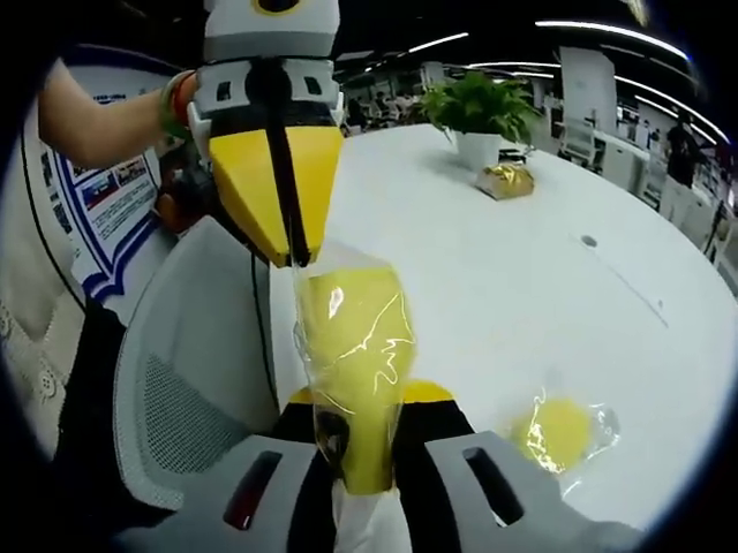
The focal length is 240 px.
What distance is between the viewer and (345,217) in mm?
571

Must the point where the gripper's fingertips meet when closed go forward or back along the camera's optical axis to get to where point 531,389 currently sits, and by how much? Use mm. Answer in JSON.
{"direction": "forward", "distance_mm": 72}

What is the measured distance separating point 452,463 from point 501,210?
54.9cm

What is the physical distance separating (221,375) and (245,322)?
0.107 m

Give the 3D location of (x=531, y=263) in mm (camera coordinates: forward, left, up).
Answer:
(343, -267, 17)

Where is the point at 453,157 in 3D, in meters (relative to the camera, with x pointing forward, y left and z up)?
(0.840, -0.326, 0.456)

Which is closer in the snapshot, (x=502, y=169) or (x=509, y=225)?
(x=509, y=225)

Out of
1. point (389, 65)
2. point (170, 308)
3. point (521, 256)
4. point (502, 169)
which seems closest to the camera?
point (170, 308)

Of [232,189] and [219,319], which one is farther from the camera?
[219,319]

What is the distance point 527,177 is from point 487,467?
65.0cm

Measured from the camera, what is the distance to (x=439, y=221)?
0.480m

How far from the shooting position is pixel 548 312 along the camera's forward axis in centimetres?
26.6

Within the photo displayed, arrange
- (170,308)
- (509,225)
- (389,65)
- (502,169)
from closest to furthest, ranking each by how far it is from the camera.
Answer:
(170,308)
(509,225)
(502,169)
(389,65)

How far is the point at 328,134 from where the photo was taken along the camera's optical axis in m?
0.078

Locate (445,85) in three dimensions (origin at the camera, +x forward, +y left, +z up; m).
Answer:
(0.558, -0.230, 0.576)

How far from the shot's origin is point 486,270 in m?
0.353

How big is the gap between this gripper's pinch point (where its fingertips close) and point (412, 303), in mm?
210

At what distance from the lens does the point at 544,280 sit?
1.013 feet

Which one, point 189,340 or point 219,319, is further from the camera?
point 219,319

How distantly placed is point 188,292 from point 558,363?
491 mm

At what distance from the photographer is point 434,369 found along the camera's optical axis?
0.824 feet

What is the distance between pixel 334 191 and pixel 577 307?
2.281 ft

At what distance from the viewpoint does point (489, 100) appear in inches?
19.54

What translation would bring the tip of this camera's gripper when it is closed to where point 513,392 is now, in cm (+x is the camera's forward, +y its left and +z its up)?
(7.7, -14.1, -7.2)

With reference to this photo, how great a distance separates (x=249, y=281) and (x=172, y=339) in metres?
0.198

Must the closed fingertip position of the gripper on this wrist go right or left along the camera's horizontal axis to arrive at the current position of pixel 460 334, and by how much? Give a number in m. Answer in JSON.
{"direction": "right", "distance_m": 0.099}

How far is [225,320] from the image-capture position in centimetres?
31.3
